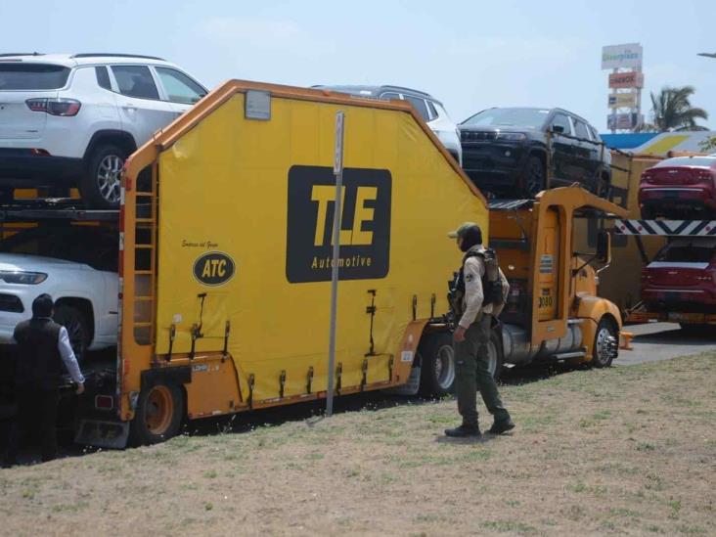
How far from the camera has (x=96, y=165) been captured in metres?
10.5

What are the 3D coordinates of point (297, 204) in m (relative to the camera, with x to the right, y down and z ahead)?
(-0.59, -0.63, 11.15)

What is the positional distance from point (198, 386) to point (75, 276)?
1458 mm

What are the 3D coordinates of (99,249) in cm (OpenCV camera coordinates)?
(-242, -17, 1059)

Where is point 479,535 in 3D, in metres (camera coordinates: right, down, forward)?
(0.71, 1.56, 6.59)

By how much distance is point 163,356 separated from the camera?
977 cm

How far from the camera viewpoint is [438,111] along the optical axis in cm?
1611

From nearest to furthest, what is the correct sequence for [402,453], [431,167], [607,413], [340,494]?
1. [340,494]
2. [402,453]
3. [607,413]
4. [431,167]

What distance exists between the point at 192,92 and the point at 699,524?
701cm

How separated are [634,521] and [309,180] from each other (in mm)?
5416

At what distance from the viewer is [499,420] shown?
9844 millimetres

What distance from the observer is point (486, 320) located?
9961mm

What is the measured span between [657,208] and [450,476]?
15.4 metres

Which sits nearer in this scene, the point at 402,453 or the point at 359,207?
the point at 402,453

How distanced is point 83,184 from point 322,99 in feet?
8.29

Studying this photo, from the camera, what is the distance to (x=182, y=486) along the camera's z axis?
7.73 metres

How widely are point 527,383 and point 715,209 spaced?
29.0ft

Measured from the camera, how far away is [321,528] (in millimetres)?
6703

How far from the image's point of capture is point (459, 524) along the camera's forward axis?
6816 mm

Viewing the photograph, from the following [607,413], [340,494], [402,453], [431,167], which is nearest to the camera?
[340,494]

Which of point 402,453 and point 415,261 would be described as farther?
point 415,261

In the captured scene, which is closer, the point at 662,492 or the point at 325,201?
the point at 662,492

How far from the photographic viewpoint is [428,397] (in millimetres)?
13320
